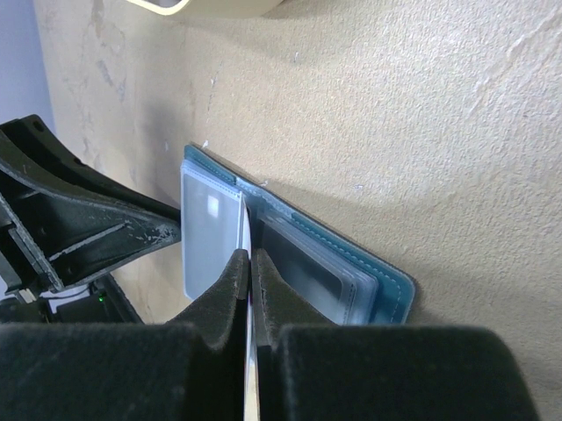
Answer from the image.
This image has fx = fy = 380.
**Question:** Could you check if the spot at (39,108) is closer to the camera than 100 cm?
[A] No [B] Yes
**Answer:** B

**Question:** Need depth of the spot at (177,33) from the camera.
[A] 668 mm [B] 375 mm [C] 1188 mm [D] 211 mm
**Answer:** D

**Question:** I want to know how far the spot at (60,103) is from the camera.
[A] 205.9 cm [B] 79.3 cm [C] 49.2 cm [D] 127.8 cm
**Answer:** C

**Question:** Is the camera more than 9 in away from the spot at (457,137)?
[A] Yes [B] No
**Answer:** B

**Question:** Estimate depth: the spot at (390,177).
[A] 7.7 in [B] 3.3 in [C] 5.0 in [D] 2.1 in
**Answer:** C

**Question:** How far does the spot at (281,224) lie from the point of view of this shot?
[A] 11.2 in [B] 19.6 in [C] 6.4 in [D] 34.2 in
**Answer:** C

